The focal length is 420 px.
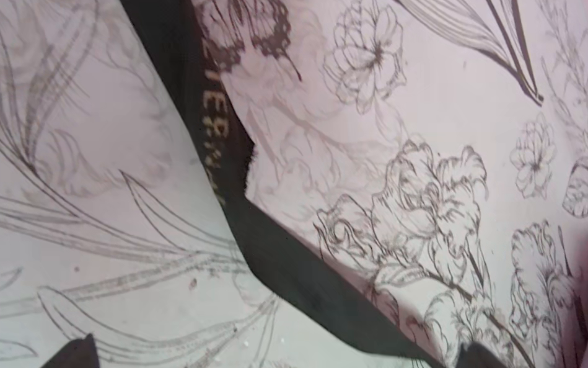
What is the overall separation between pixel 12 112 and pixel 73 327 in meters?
0.073

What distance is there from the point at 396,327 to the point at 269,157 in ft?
0.384

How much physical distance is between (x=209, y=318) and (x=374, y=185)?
0.348 feet

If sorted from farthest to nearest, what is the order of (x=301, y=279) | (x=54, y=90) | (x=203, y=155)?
(x=301, y=279), (x=203, y=155), (x=54, y=90)

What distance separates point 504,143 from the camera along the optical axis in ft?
0.981

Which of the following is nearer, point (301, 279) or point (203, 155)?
point (203, 155)

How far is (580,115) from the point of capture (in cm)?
36.3

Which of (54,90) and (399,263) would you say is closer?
(54,90)

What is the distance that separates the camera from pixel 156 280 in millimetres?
166

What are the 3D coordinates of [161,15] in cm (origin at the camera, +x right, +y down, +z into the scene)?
(-5.3, -6.2, 15.6)

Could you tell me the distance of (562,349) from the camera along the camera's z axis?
1.139 feet

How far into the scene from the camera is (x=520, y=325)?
31.4 cm

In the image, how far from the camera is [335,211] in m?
0.215

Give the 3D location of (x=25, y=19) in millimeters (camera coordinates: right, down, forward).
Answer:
(-93, -53, 134)

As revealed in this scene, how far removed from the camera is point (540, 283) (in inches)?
12.94

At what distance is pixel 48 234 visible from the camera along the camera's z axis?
143mm

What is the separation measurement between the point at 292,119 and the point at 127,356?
113 millimetres

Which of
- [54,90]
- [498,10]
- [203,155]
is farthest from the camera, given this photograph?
[498,10]

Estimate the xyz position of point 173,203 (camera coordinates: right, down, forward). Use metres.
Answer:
(-0.049, 0.007, 0.168)

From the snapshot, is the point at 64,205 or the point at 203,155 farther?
the point at 203,155

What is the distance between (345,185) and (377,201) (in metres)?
0.024

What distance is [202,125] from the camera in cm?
16.7

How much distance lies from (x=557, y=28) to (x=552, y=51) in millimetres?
22
